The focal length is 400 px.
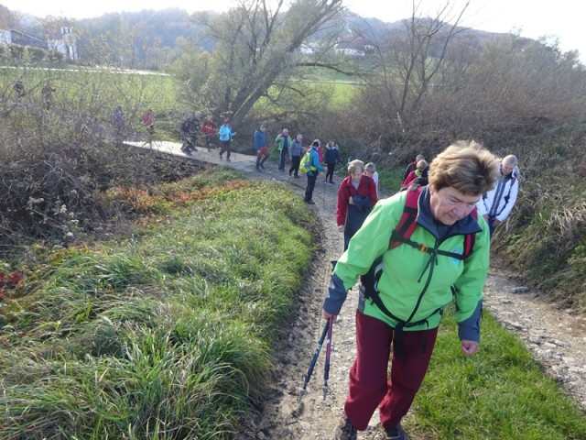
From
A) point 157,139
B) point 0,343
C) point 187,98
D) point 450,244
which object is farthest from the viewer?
point 187,98

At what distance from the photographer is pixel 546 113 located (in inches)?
576

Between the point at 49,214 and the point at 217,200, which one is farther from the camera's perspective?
the point at 217,200

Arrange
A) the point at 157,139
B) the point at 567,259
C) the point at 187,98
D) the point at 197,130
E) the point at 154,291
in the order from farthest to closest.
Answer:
the point at 187,98, the point at 197,130, the point at 157,139, the point at 567,259, the point at 154,291

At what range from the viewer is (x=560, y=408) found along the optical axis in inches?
142

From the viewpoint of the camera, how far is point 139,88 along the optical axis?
11.5m

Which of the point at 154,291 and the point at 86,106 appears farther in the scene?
the point at 86,106

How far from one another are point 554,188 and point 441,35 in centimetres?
1204

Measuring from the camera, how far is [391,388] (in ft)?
10.1

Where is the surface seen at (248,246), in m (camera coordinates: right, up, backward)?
(-0.72, -0.42, -6.53)

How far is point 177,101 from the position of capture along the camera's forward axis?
75.8 ft

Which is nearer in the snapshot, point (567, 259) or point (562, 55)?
point (567, 259)

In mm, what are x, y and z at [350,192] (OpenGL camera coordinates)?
(903, 426, -6348)

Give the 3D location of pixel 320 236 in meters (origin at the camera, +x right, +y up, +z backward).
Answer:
(0.66, -0.40, -9.47)

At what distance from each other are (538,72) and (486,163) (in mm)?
18188

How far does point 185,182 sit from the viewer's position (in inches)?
514

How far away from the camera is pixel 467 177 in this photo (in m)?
2.27

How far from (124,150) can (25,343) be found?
846 centimetres

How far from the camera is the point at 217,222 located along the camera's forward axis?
7812mm

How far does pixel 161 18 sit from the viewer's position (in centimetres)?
4609

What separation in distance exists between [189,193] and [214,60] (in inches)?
590

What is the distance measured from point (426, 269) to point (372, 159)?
15.5 m

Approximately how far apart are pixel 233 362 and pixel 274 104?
75.0 feet
